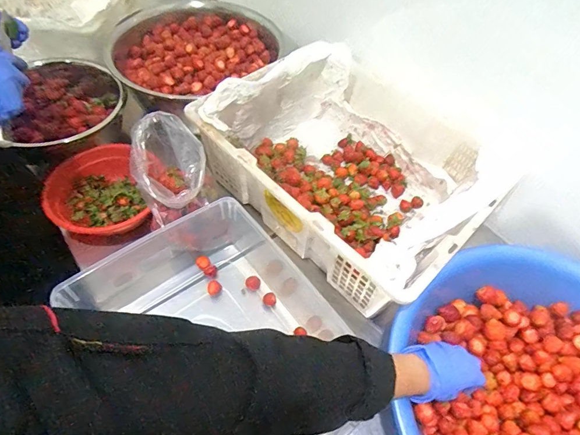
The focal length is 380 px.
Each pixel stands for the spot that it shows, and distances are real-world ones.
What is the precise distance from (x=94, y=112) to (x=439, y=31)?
0.717 metres

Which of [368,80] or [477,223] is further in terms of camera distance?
[368,80]

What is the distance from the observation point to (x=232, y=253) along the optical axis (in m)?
0.678

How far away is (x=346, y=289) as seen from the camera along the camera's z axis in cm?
61.2

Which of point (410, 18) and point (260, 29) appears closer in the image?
point (410, 18)

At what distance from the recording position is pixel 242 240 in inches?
26.63

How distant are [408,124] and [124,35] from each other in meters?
0.642

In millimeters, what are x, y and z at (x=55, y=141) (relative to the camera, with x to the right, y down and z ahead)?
(-408, -133, 665)

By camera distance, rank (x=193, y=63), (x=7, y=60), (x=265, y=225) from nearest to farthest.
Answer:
(x=7, y=60) < (x=265, y=225) < (x=193, y=63)

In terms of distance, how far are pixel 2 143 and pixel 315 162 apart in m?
0.522

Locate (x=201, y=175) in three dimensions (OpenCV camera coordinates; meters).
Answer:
(-0.132, -0.063, 0.569)

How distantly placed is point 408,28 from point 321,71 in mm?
187

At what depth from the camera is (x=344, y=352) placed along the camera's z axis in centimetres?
38.2

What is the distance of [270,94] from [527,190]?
1.647 feet

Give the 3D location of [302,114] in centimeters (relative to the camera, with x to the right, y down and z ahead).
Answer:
(2.9, -23.1, 84.9)

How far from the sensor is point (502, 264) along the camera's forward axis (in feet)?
1.876

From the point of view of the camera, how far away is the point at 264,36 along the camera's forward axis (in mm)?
883

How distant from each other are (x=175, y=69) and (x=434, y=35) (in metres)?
0.510

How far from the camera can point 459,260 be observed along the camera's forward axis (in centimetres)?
57.7

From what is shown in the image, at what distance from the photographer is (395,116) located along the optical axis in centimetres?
74.9

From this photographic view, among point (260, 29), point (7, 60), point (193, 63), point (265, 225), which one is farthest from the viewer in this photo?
point (260, 29)

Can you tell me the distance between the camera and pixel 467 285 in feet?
1.913
